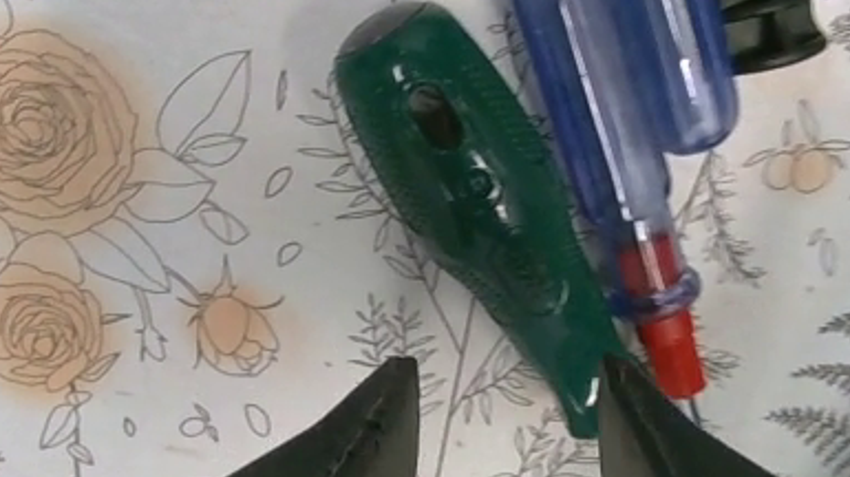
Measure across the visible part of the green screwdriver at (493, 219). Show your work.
Real size ≈ 2.8 cm
Opposite edges: (435, 258), (558, 176)
Apparent size = √((558 − 435)² + (258 − 176)²) = 148 px
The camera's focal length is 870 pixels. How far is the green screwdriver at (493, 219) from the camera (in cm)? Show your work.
Distance = focal length × real size / apparent size = 870 × 2.8 / 148 = 16.5 cm
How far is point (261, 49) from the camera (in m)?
0.170
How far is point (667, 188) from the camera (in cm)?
18.2
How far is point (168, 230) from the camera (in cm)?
17.8
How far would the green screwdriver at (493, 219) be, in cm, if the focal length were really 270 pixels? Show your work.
Distance = focal length × real size / apparent size = 270 × 2.8 / 148 = 5.1 cm
